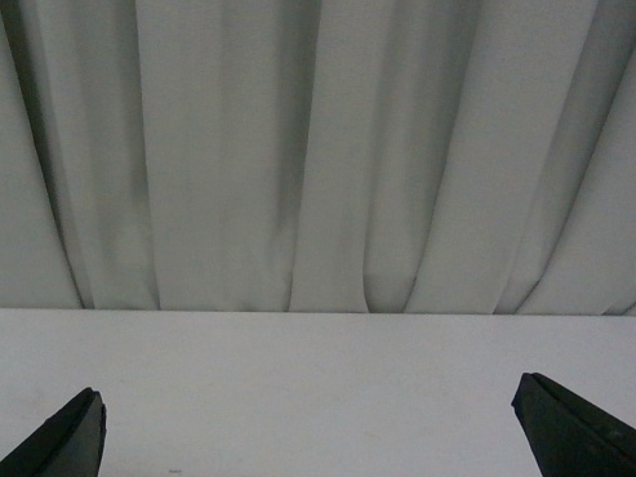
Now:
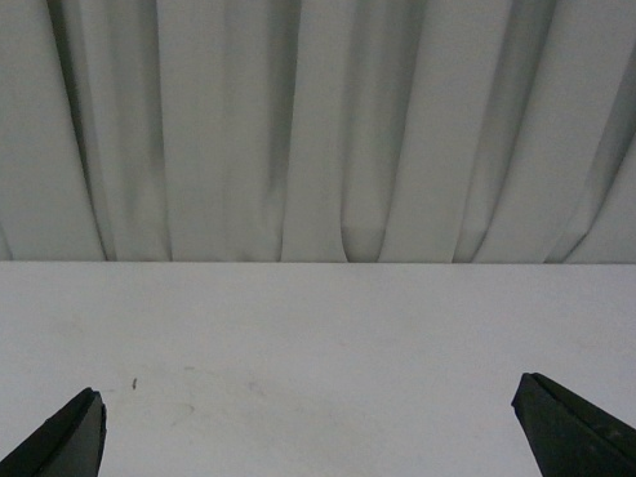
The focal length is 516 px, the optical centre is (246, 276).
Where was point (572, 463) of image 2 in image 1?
on the gripper
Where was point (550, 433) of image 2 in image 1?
on the gripper
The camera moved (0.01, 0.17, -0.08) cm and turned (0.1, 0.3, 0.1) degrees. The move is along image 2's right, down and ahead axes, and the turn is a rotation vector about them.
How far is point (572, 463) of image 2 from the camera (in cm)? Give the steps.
Same point in image 1: it moves with the camera, so can't triangulate
Estimated depth ≈ 8.4 cm
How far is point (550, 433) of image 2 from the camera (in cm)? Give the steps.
Same point in image 1: it moves with the camera, so can't triangulate
Estimated depth ≈ 9.0 cm
